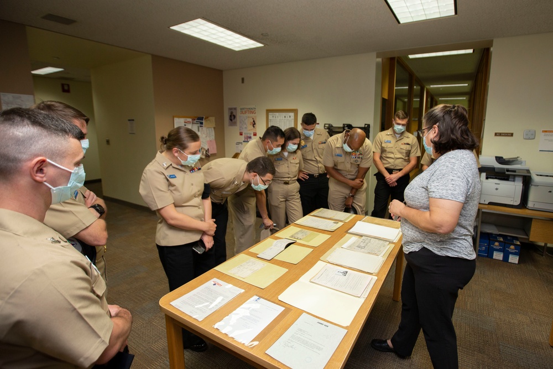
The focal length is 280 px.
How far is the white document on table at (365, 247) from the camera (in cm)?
178.6
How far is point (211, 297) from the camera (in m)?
1.23
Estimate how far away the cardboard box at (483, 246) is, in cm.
326.8
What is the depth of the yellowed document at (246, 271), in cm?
147.0
